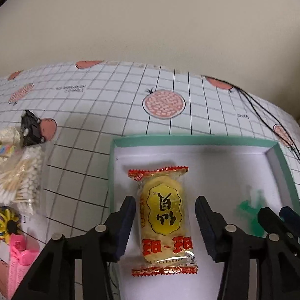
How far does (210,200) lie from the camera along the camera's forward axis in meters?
0.14

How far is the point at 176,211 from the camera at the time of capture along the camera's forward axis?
0.369 ft

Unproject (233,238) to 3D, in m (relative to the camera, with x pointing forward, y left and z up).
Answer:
(0.060, -0.043, -0.046)

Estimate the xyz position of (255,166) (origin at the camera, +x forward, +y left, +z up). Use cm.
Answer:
(17.3, -14.6, -2.2)

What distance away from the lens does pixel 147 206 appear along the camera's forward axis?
0.375 ft

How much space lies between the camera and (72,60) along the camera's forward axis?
0.973 ft

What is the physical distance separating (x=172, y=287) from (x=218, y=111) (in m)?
0.25

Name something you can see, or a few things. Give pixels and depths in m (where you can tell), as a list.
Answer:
- pink clip [21,253]
- black clip [32,130]
- yellow snack packet [165,214]: 0.111 m

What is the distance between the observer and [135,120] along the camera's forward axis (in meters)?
0.20

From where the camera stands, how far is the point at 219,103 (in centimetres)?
23.9

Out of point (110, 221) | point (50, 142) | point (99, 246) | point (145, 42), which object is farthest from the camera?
point (145, 42)

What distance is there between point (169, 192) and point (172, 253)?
50 millimetres

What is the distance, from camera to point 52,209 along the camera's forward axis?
128mm

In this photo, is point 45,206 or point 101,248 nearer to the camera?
point 101,248

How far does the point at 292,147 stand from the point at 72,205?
387mm

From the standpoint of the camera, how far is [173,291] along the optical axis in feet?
0.31

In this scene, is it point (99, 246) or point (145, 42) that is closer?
point (99, 246)

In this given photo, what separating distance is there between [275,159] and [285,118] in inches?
7.87
